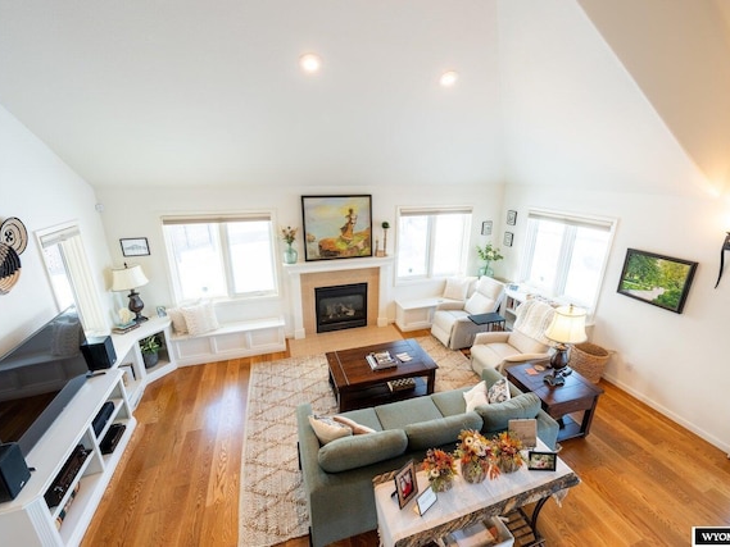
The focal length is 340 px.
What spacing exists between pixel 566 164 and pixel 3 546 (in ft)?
20.8

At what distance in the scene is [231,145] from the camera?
4031 mm

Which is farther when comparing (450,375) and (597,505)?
(450,375)

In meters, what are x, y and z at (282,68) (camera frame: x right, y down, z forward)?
(-0.75, -1.88, 3.10)

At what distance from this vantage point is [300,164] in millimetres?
4611

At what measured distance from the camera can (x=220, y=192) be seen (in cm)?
487

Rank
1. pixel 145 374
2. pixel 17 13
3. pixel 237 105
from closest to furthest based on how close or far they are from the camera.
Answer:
pixel 17 13 < pixel 237 105 < pixel 145 374

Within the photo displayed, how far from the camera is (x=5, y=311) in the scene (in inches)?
110

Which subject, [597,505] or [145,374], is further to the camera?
[145,374]

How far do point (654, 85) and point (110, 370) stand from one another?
18.4 ft

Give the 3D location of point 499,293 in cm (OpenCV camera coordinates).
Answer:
(215, 33, 532)

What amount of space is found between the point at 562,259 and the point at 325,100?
4.11 metres

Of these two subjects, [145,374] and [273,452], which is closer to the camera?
[273,452]

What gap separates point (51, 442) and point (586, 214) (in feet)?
20.4

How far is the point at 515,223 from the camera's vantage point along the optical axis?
5939 millimetres

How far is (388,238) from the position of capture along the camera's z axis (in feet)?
19.2

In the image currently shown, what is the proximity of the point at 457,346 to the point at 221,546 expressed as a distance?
3.85m

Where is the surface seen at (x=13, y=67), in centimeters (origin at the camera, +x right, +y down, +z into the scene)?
(-276, -163, 271)

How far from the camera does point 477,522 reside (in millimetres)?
2184

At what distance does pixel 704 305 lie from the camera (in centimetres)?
349

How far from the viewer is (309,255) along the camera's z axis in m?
5.45

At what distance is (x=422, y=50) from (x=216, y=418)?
452 centimetres

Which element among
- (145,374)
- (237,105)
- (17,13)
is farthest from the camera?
(145,374)
